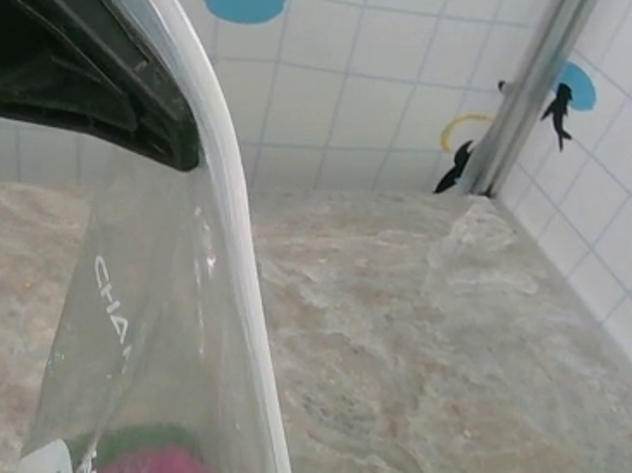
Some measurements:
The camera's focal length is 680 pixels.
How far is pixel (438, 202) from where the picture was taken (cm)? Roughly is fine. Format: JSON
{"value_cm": 86}
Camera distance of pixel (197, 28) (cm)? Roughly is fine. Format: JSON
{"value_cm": 70}
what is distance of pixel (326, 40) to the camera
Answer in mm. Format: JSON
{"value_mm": 756}
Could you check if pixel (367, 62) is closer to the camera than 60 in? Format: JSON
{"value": true}
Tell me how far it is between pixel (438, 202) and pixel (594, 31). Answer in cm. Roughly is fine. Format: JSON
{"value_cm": 26}
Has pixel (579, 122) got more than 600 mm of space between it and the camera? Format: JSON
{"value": true}
